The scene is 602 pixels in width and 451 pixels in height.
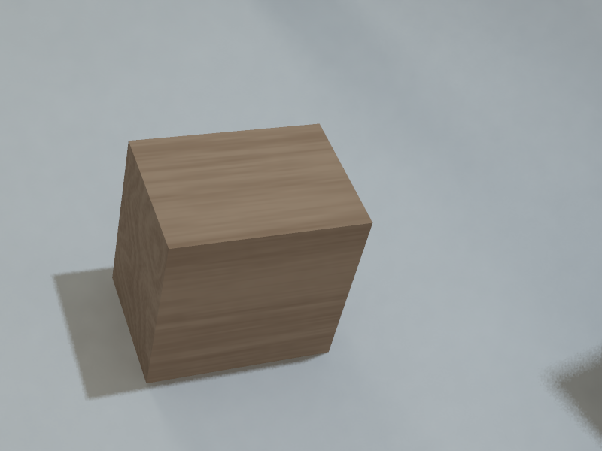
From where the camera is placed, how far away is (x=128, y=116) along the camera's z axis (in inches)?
18.12

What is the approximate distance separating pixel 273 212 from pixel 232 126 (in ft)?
0.431

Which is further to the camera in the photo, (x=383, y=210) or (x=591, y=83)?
(x=591, y=83)

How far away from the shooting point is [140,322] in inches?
14.46

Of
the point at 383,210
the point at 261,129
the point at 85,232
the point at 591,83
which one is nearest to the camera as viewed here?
the point at 261,129

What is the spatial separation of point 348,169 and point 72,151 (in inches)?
4.35

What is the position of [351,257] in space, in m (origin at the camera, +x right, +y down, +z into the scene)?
(0.016, 0.010, 0.359)

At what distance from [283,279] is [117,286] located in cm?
7.0

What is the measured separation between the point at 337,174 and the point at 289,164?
0.051 ft

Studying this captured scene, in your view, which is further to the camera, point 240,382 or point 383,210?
point 383,210

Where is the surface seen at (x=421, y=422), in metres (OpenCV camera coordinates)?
(0.040, 0.066, 0.380)

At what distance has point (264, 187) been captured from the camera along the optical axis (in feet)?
1.151

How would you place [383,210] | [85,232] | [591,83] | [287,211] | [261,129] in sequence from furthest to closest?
[591,83], [383,210], [85,232], [261,129], [287,211]

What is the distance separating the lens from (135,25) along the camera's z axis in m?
0.504

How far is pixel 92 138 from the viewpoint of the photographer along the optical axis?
447 millimetres

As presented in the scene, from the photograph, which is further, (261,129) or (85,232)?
(85,232)

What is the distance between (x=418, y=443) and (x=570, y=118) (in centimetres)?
20.7

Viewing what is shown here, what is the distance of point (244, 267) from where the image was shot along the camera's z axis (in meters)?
0.344

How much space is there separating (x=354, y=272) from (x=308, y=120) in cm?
13.1

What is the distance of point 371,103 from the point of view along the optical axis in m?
0.498

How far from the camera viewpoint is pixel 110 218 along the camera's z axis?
41.8 centimetres

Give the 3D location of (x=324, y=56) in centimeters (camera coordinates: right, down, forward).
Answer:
(1.1, -7.7, 51.5)

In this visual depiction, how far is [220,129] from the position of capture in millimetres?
466
